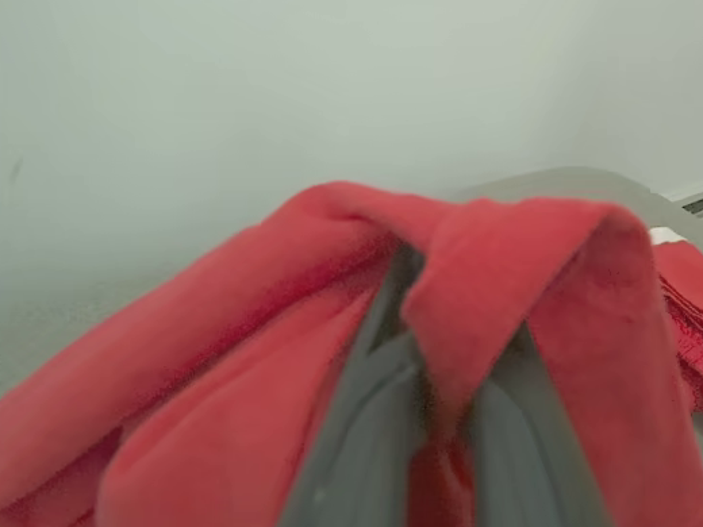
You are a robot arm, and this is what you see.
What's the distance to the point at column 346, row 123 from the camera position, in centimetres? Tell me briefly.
Roughly 64.5 centimetres.
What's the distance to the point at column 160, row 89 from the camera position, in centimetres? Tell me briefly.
Roughly 52.4 centimetres.
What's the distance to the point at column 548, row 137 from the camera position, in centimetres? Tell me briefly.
Roughly 84.6 centimetres.
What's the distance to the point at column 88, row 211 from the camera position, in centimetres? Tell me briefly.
Roughly 55.3 centimetres.
